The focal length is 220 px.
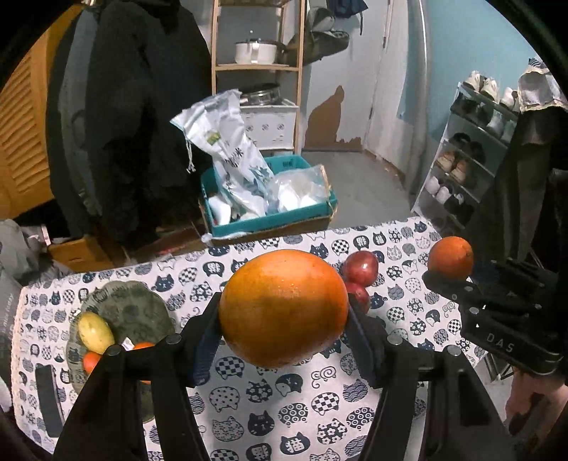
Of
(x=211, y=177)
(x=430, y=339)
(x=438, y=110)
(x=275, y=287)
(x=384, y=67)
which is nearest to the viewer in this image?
(x=275, y=287)

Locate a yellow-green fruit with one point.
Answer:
(95,331)

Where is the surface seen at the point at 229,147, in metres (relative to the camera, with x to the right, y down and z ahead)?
(-0.142, -0.245, 0.534)

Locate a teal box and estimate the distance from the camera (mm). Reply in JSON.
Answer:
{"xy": [269, 220], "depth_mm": 528}

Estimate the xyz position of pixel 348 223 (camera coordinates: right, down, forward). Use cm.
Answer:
(34.2, -8.0, 109.6)

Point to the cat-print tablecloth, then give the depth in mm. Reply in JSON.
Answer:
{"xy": [290, 397], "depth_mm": 245}

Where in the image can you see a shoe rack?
[468,160]

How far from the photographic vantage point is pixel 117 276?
0.334m

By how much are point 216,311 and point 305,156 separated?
1.674 meters

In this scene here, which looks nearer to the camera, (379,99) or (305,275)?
(305,275)

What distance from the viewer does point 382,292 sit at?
0.388 m

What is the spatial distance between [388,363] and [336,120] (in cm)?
181.8

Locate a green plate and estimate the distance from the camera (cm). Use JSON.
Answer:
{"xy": [135, 309], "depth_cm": 31.2}

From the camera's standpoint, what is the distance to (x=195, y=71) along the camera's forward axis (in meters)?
0.477

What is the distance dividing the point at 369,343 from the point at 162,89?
595 mm

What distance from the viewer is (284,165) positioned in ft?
2.409

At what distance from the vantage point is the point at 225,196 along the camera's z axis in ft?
1.842

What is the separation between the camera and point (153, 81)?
34.7 cm

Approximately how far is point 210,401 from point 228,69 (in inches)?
31.96

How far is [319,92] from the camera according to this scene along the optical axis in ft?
4.323

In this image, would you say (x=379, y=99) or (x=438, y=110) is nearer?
(x=438, y=110)

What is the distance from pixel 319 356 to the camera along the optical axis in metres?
0.296

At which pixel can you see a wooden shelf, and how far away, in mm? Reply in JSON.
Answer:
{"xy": [257, 67], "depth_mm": 537}
